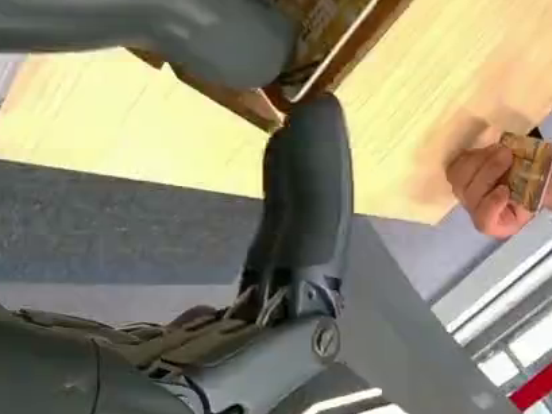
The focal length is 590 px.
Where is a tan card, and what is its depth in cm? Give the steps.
Position in the image: (525, 169)
Edges: (511, 200), (531, 136)
Size in the image = sqrt((531 - 511)^2 + (200 - 136)^2) = 67 px
Real size ≈ 5.7 cm
Distance from the camera = focal length * real size / size in the image = 590 * 5.7 / 67 = 50.2 cm
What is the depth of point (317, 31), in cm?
13.7
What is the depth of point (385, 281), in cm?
133.7
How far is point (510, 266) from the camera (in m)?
3.322
